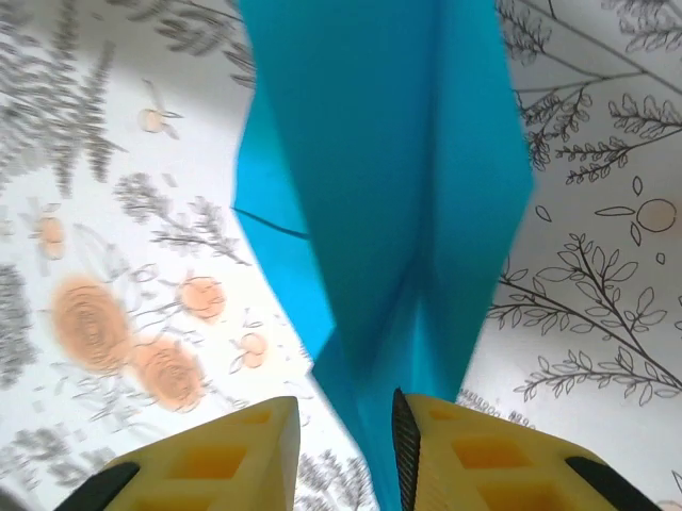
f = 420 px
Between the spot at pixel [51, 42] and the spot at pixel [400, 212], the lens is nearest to the spot at pixel [400, 212].
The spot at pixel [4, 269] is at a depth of 180 millimetres.
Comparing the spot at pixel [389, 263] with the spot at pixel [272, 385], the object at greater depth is the spot at pixel [272, 385].
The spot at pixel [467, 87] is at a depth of 105 millimetres.
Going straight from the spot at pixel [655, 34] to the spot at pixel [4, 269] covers 248 millimetres.
